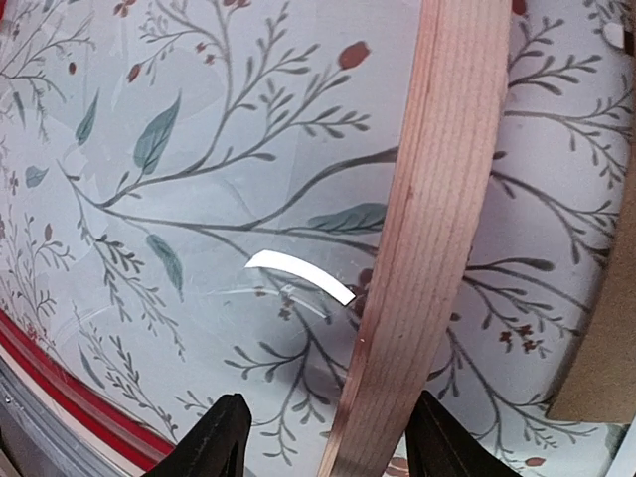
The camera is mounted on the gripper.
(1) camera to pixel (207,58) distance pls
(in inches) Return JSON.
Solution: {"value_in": 3.7}
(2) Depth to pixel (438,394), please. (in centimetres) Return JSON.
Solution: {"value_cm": 9.3}
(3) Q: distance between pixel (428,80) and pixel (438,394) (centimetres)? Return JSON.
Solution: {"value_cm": 8.8}
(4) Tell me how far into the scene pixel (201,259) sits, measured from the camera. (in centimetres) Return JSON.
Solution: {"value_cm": 10.9}
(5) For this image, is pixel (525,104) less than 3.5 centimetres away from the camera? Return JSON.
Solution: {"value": false}
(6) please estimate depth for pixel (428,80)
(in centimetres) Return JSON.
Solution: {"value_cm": 6.6}
